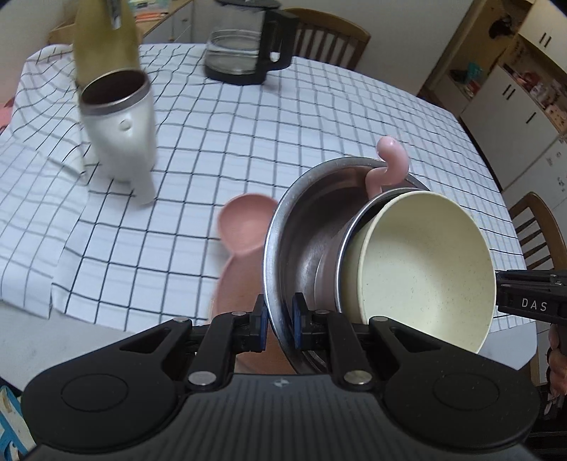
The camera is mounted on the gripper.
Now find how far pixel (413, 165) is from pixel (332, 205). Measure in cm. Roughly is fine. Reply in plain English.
My estimate is 41 cm.

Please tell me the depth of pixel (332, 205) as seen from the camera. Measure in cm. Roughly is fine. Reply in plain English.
Roughly 17 cm from the viewpoint.

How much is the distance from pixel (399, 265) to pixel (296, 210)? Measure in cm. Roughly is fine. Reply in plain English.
~8 cm

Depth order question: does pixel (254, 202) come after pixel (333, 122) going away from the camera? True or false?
false

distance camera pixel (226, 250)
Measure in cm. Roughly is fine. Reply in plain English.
Its depth is about 32 cm.

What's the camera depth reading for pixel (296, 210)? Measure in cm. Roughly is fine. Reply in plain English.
Close to 16 cm.

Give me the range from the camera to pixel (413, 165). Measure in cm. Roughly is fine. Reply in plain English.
Its depth is about 48 cm.

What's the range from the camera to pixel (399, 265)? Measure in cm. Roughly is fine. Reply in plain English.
Looks like 17 cm.

